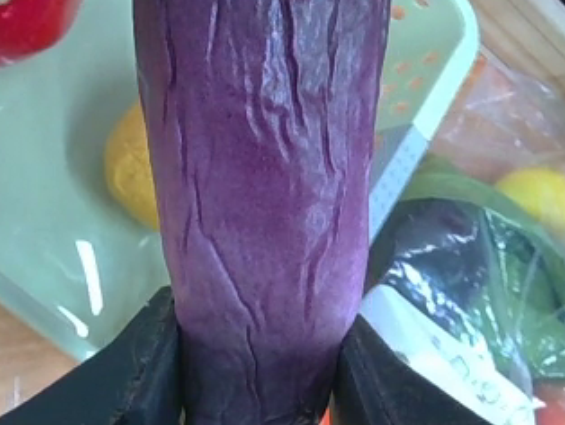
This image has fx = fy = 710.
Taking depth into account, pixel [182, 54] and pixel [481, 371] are 9 inches apart.
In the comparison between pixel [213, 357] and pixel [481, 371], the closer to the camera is pixel [213, 357].
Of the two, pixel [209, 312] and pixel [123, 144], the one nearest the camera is pixel [209, 312].
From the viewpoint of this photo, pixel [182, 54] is 4 inches away.
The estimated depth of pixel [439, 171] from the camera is 13 inches.
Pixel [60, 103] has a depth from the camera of 11 inches.
